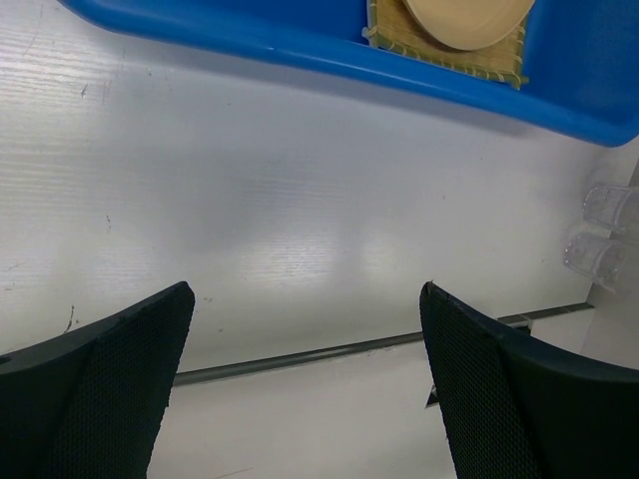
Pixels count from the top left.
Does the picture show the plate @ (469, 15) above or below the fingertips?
Above.

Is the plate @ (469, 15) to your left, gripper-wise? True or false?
False.

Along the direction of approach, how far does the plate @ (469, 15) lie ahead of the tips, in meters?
0.343

